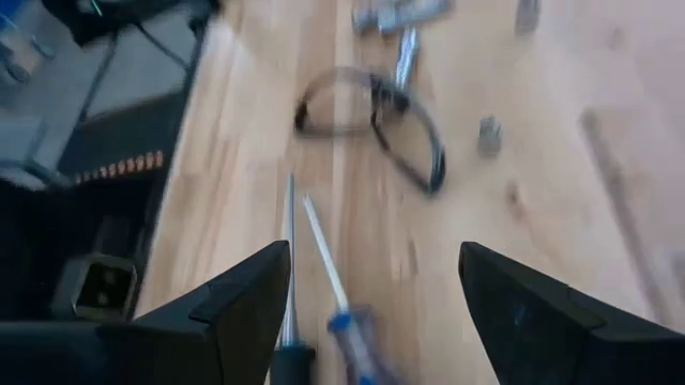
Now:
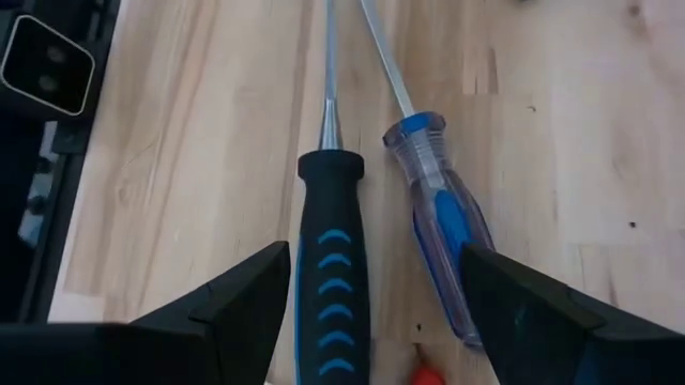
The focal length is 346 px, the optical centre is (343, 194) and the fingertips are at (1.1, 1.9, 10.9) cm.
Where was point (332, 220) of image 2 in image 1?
out of view
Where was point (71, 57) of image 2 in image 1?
[119, 275]
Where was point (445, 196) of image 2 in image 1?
[368, 380]
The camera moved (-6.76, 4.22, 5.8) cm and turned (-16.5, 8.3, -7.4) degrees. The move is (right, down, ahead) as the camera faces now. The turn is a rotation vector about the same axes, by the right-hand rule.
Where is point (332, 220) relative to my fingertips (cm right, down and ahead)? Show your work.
Match in image 1: out of view, so can't triangulate
Depth ≈ 14.9 cm
Right of the camera = (x - centre x) · depth / focal length = (332 - 343) · 14.9 / 346 = -0.5 cm
Down from the camera = (y - centre y) · depth / focal length = (220 - 194) · 14.9 / 346 = 1.1 cm
From the fingertips = (right, down, depth) - fingertips = (-0.5, 1.1, 14.9) - (1.1, 1.9, 10.9) = (-1.6, -0.8, 4.0) cm
Between the fingers? no
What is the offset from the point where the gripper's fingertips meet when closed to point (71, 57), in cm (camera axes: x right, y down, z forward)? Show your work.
Match in image 1: (119, 275)
Lens distortion: small
With the camera's turn undone = (119, 275) rotated by (16.5, -8.3, 7.4) degrees = (41, 142)
Parallax in y = 142 - 57 = 85 px
Pixels from centre = 142 - 194 = -52 px
Depth = (focal length · move down - pixels from centre · move ahead) / parallax = (346 · 4.22 - (-52) · 5.8) / 85 = (1460.12 - (-301.6)) / 85 = 1761.72 / 85 = 20.7 cm
Right of the camera ≈ -16.5 cm
Down from the camera ≈ -8.3 cm
From the fingertips = (right, down, depth) - fingertips = (-16.5, -8.3, 20.7) - (1.1, 1.9, 10.9) = (-17.6, -10.2, 9.8) cm
Between the fingers? no
